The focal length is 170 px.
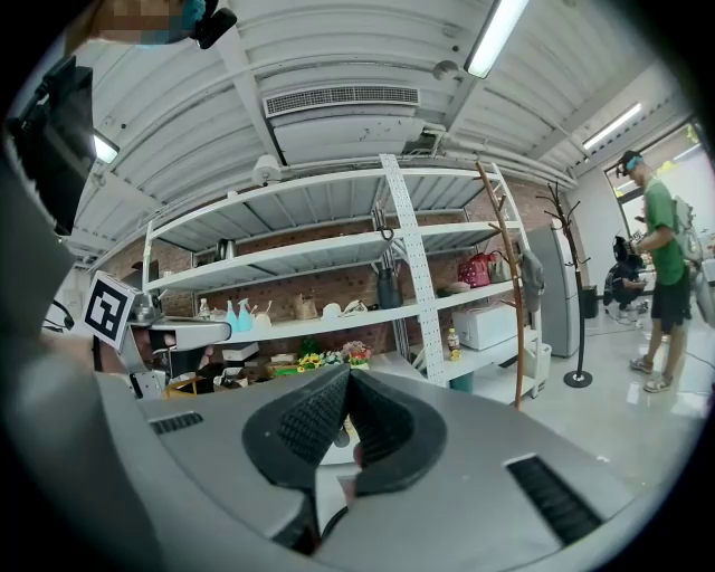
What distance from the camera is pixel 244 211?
1.033 m

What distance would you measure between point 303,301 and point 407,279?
3.113 feet

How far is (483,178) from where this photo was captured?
69.5 cm

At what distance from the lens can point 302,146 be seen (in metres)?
1.262

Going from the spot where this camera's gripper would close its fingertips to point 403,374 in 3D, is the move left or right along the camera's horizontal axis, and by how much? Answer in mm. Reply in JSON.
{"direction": "right", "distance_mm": 310}

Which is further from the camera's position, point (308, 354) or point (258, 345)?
point (258, 345)

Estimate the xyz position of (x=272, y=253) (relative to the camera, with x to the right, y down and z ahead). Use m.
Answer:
(-0.436, -0.182, 0.835)

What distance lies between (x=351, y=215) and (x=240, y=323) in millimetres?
1206

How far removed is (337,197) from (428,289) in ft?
2.915

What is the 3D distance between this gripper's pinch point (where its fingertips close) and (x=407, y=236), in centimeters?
89.5

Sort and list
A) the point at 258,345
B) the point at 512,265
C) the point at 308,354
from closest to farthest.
the point at 512,265, the point at 308,354, the point at 258,345

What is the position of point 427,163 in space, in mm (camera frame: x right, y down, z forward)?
(845, -1440, 1623)

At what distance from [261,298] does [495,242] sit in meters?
2.607

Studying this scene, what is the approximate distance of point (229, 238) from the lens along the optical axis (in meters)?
1.369

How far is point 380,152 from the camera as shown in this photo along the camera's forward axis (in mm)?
1476

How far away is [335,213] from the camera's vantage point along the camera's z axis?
139.5 cm

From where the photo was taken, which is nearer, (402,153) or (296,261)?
(296,261)

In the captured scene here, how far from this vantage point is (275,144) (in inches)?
50.14

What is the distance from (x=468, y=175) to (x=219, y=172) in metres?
2.614

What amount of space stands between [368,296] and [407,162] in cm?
155.1

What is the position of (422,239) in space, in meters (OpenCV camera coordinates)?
(0.489, -0.343, 1.141)

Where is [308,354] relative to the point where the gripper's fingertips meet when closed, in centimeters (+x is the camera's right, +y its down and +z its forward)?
(-31.2, 41.8, 101.1)

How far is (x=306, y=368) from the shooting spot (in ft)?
3.422

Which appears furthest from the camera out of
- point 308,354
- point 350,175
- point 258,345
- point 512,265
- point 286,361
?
point 258,345

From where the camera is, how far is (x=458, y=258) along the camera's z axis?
157.2 cm

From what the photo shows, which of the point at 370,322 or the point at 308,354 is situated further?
the point at 308,354

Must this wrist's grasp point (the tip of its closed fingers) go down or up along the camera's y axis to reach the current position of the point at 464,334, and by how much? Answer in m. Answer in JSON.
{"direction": "down", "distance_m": 0.292}
